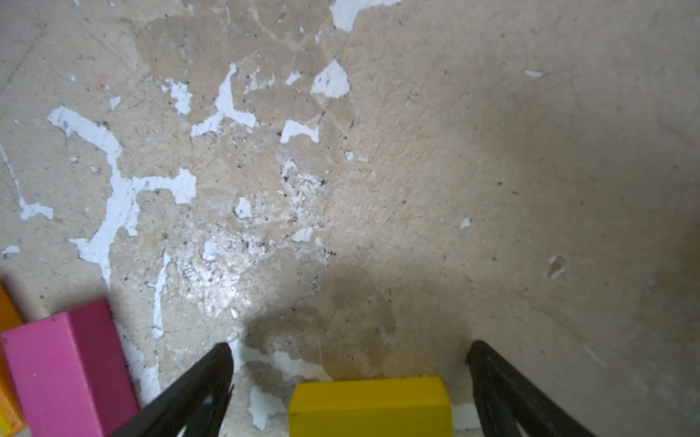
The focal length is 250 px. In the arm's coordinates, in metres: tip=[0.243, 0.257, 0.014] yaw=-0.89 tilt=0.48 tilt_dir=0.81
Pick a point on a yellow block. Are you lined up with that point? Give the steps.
Yellow block: at (377, 407)
Where the gripper would land: (347, 349)
Offset right in the image ≈ 0.012 m
Offset up in the image ≈ -0.012 m
Image right, in the arm's axes = (cos(yaw), sin(yaw)) = (cos(-0.89), sin(-0.89)) = (0.629, -0.777)
Image up, in the arm's axes = (-sin(yaw), cos(yaw)) = (0.777, 0.629)
Move = offset right × image right + offset up × image up = 0.012 × (0.629, -0.777) + (-0.012) × (0.777, 0.629) = (-0.002, -0.017) m
Goal = tip + move = (0.243, 0.257) + (-0.002, -0.017) = (0.241, 0.240) m
Distance to move = √((-0.002)² + (-0.017)²) = 0.017 m
Lined up (within 0.02 m)? 0.017 < 0.02, so yes
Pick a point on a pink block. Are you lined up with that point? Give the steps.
Pink block: at (66, 363)
Where the gripper would land: (347, 349)
Offset right in the image ≈ -0.104 m
Offset up in the image ≈ 0.000 m
Image right, in the arm's axes = (cos(yaw), sin(yaw)) = (cos(-0.89), sin(-0.89)) = (0.629, -0.777)
Image up, in the arm's axes = (-sin(yaw), cos(yaw)) = (0.777, 0.629)
Move = offset right × image right + offset up × image up = -0.104 × (0.629, -0.777) + 0.000 × (0.777, 0.629) = (-0.065, 0.081) m
Goal = tip + move = (0.243, 0.257) + (-0.065, 0.081) = (0.178, 0.338) m
Distance to move = √((-0.065)² + 0.081²) = 0.104 m
Lined up (within 0.02 m)? 0.104 ≥ 0.02, so no
